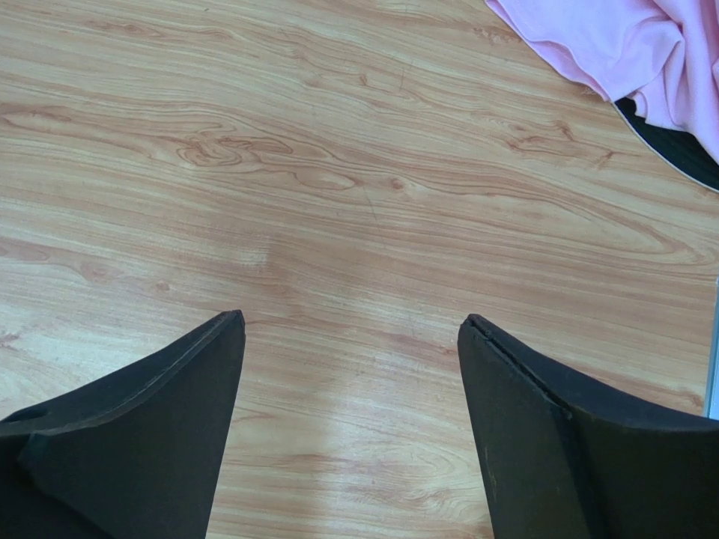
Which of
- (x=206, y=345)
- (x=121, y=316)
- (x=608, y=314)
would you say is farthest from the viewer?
(x=608, y=314)

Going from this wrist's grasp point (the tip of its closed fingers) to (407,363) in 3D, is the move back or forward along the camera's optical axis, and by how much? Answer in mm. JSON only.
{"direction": "forward", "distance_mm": 200}

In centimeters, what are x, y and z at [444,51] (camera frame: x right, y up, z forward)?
(6.6, 16.9, 37.3)

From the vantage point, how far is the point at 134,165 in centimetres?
34.2

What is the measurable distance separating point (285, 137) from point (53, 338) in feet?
0.706

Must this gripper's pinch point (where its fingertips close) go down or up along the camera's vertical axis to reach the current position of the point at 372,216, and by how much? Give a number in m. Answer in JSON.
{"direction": "up", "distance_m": 0.055}

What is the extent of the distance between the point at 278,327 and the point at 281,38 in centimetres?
21.6

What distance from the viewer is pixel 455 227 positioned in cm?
36.1

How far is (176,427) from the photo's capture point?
95 millimetres

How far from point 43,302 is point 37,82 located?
0.523 ft

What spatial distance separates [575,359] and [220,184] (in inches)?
11.48

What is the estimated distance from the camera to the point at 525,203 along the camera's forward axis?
1.208ft

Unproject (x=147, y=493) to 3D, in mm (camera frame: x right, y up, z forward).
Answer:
(-37, -39, 82)

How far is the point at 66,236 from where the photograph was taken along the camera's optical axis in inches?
13.13

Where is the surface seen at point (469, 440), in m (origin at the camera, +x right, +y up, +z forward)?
(0.079, -0.123, 0.348)

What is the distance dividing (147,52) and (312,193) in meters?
0.160

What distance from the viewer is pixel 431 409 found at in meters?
0.348

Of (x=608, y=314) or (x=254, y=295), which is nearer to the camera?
(x=254, y=295)

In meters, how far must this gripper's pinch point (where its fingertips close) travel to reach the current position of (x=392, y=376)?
0.208

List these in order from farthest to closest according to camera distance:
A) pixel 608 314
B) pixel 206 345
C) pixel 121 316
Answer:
pixel 608 314 → pixel 121 316 → pixel 206 345

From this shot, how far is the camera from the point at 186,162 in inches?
13.63

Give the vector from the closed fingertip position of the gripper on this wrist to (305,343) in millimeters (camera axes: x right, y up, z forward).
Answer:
(-35, -36, 194)

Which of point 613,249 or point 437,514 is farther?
point 613,249

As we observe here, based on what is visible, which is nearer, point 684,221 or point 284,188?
point 284,188

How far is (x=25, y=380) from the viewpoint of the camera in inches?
12.69

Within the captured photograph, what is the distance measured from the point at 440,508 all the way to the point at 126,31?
41.5 cm

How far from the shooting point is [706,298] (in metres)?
0.375
